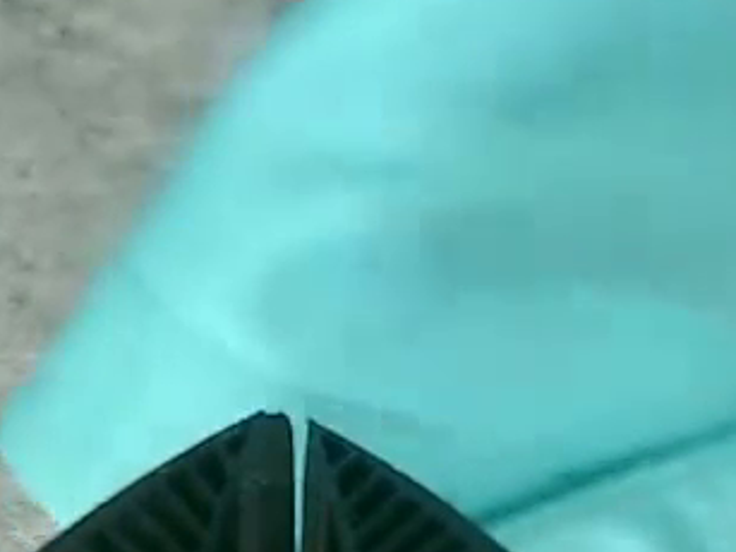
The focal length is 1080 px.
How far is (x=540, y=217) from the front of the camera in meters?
0.149

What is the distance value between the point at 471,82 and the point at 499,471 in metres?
0.062

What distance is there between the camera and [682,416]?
162 mm

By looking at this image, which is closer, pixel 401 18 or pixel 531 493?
pixel 401 18

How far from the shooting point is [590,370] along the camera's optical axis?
16.0 cm

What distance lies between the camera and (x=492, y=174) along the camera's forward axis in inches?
5.77

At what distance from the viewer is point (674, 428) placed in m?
0.163

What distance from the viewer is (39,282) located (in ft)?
0.574

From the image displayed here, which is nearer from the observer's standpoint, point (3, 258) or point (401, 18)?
point (401, 18)

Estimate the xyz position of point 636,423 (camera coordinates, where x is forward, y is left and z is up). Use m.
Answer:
(0.163, -0.040, -0.022)

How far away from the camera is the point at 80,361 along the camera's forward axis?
171 mm

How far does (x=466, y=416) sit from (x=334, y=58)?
0.057 m

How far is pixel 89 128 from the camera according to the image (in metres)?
0.161

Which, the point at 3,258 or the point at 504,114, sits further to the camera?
the point at 3,258

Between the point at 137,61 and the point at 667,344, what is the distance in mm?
87

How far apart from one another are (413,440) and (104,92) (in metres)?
0.069

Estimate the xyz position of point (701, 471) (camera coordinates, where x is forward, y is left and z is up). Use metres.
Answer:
(0.163, -0.050, -0.029)

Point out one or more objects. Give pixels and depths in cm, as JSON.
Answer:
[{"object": "teal shirt", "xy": [655, 200], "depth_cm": 14.8}]
